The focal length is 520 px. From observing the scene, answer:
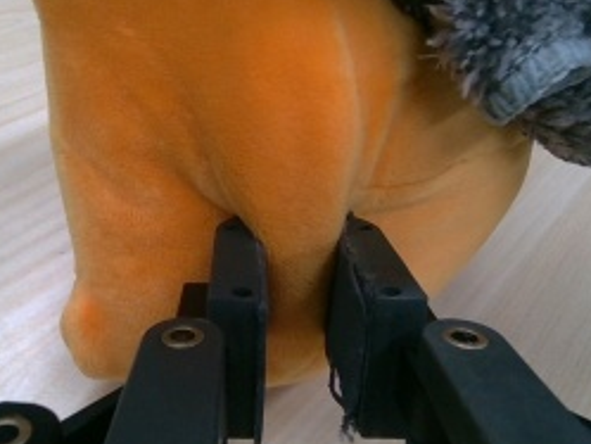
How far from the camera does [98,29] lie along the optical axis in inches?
3.78

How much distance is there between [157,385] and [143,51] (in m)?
0.07

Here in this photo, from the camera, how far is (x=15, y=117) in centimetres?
19.7

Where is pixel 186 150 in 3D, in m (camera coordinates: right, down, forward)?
(-0.023, -0.015, 0.104)

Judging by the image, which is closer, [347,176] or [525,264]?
[347,176]

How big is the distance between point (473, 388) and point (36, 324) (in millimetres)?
126

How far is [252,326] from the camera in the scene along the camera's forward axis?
75mm

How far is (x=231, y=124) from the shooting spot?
99 mm

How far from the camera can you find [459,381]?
6.3 cm

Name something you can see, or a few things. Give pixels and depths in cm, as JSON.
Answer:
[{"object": "orange plush", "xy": [245, 127], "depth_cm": 9.8}]

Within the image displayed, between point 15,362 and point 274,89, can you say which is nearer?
point 274,89

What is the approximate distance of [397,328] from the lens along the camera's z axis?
0.08 metres

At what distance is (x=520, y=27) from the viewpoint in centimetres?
8.2

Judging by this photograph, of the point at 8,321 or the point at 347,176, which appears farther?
the point at 8,321

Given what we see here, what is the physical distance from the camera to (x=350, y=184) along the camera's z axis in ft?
0.30

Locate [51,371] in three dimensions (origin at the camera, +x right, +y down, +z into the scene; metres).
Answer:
(-0.068, 0.041, 0.136)

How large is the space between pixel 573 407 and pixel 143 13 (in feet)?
0.56
